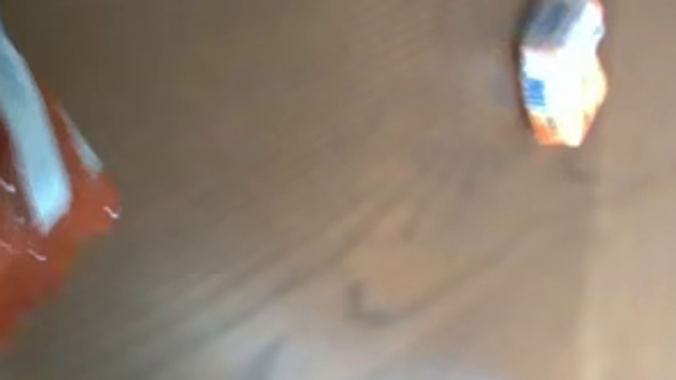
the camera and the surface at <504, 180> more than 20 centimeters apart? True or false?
true
